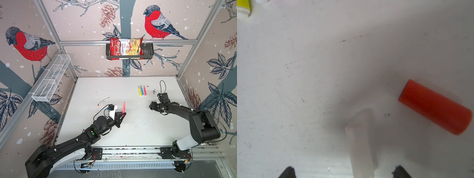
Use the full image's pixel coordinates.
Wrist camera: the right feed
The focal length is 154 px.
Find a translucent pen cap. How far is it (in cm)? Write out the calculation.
Pixel: (361, 148)
Endpoints: (348, 147), (374, 145)
Apparent size = √((374 - 348)² + (147 - 145)²) = 26 px
Actual size ≈ 2.1 cm
Depth = focal length × actual size / apparent size = 154 × 2.1 / 26 = 12.4 cm
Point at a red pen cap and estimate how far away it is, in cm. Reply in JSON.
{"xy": [435, 106], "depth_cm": 9.1}
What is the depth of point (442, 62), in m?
0.10
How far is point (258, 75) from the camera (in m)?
0.15
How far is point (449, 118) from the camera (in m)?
0.09
